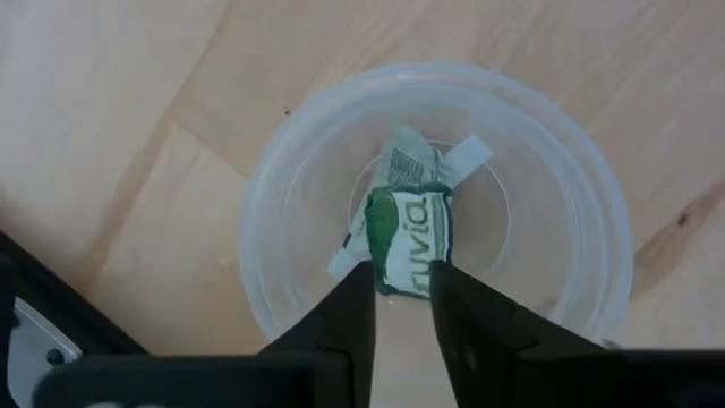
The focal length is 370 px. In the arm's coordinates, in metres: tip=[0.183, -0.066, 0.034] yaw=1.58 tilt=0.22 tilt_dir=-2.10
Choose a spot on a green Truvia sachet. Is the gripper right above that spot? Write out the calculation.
Green Truvia sachet: at (406, 209)
Spot straight below the gripper: (403, 259)
Error right in the picture: about 0.000 m
Error up in the picture: about 0.017 m
Picture right, in the arm's axes = (cos(yaw), sin(yaw)) = (cos(1.58), sin(1.58)) = (-0.009, 1.000)
Picture up, in the arm's axes = (-sin(yaw), cos(yaw)) = (-1.000, -0.009)
Move = error right * picture right + error up * picture up = 0.000 * (-0.009, 1.000) + 0.017 * (-1.000, -0.009) = (-0.017, 0.000) m
Goal = tip + move = (0.183, -0.066) + (-0.017, 0.000) = (0.166, -0.066) m
Length of the move = sqrt((-0.017)^2 + 0.000^2) = 0.017 m
Lined up (within 0.02 m)? 0.017 < 0.02, so yes
